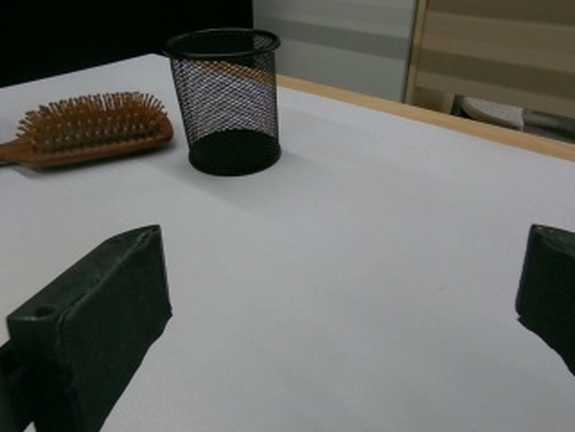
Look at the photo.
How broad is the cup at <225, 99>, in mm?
75 mm.
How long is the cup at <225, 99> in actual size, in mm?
124 mm.
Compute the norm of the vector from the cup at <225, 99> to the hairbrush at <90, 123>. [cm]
13.9 cm.
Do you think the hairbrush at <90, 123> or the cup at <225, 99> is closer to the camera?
The cup.
